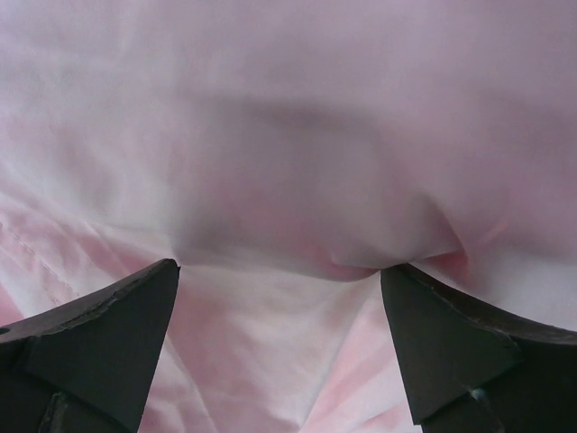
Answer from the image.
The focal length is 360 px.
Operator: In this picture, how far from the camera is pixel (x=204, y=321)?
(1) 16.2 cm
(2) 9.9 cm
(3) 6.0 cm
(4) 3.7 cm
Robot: (1)
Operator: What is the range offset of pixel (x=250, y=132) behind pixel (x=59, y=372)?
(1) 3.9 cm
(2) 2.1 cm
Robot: (1)
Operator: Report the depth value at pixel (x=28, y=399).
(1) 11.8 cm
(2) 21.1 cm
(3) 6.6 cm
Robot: (3)
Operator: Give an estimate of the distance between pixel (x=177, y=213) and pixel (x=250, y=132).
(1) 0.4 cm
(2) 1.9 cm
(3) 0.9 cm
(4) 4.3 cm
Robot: (4)
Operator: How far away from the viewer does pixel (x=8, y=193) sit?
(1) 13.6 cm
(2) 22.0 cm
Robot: (1)
